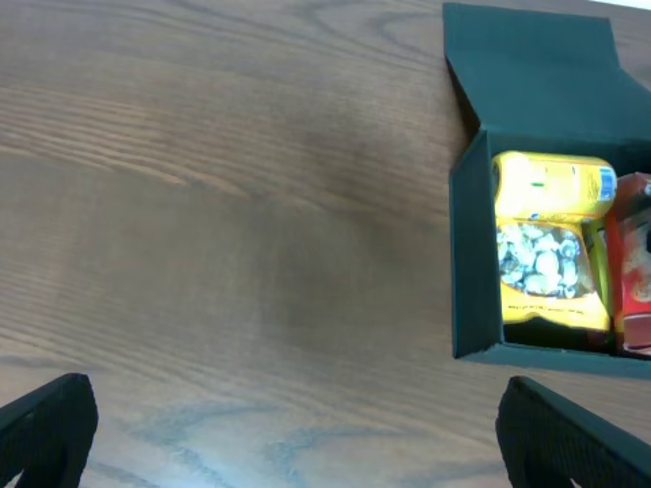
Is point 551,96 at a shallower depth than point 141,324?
No.
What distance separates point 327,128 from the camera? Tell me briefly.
The depth is 45.8 centimeters.
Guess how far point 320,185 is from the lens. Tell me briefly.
Around 43.2 centimeters.
